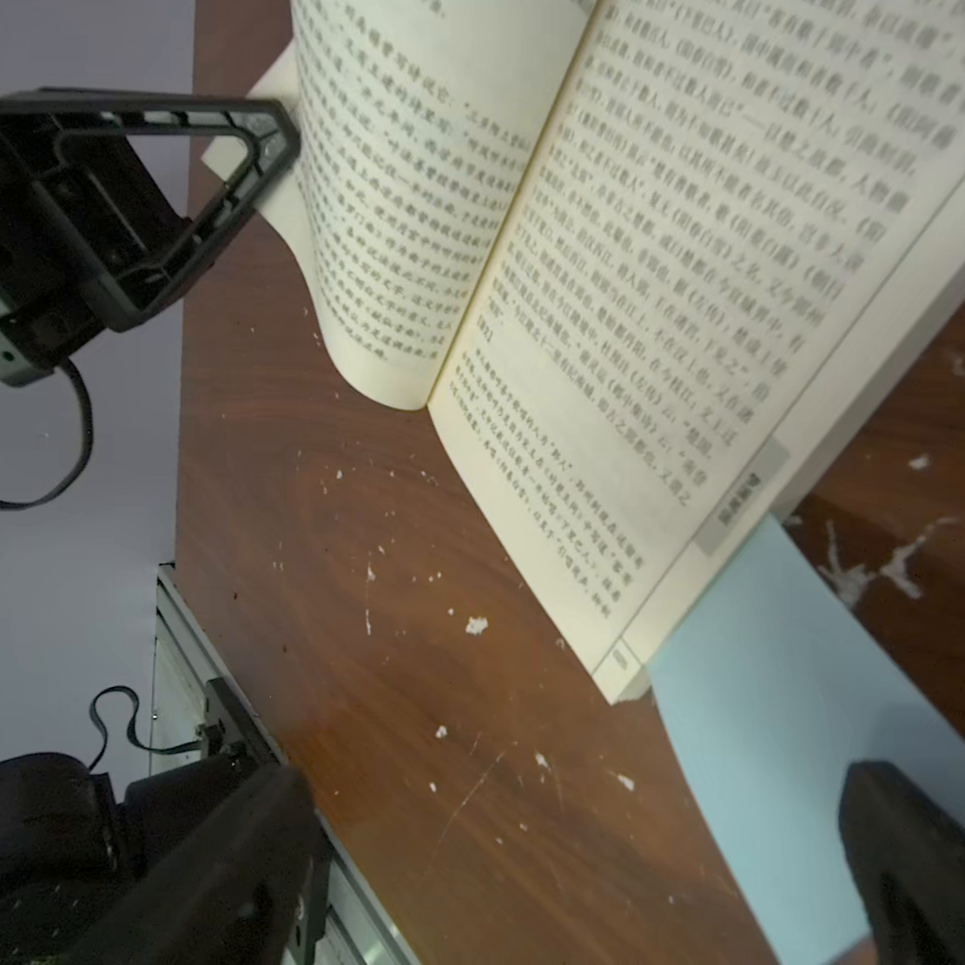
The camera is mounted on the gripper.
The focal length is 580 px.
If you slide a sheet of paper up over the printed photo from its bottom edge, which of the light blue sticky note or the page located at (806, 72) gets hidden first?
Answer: the light blue sticky note
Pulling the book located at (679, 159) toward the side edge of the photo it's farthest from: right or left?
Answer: left
